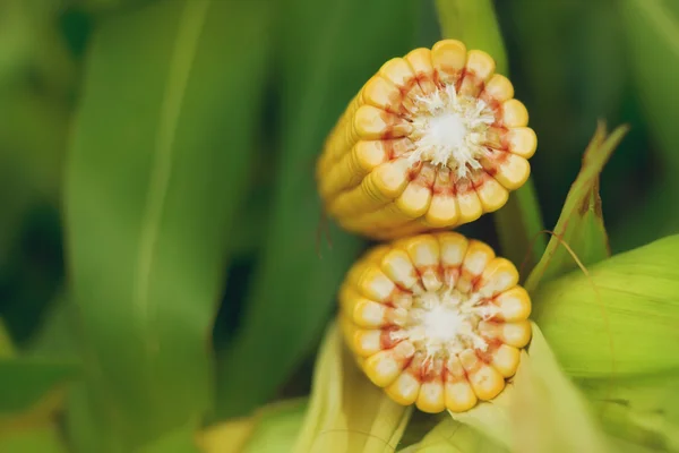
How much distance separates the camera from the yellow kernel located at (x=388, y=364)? 26.5 cm
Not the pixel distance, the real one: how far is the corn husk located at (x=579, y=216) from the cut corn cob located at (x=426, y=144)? 5.1 cm
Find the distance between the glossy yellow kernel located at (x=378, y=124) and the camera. 25.3 cm
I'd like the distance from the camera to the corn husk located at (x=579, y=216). 27.0 cm
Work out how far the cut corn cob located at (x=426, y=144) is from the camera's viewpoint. 24.8 cm
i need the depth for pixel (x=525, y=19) 36.1 cm
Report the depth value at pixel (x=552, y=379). 24.8 cm
